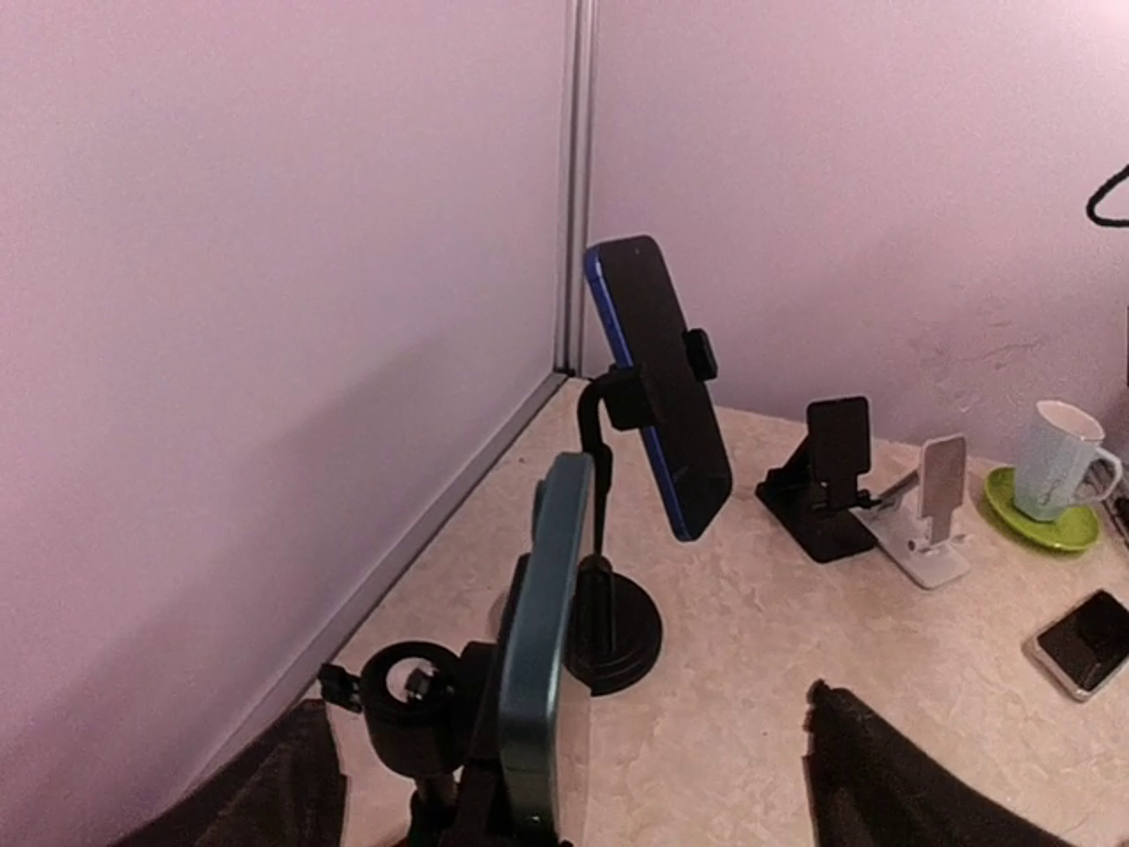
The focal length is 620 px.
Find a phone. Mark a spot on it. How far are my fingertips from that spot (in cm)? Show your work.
Where the fingertips would meet: at (573, 732), depth ≈ 9.4 cm
Phone: at (628, 281), depth ≈ 28.1 cm
Forward = object depth - fingertip depth = 28.1 - 9.4 = 18.7 cm
Right of the fingertips ≈ 2.8 cm
Down from the fingertips ≈ -11.6 cm
Distance = √(forward² + right² + down²) = √(18.7² + 2.8² + (-11.6)²) = 22.2 cm
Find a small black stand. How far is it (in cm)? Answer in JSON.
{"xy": [837, 457], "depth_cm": 48.7}
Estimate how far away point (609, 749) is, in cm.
34.0
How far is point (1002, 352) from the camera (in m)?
0.645
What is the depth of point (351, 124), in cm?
35.0
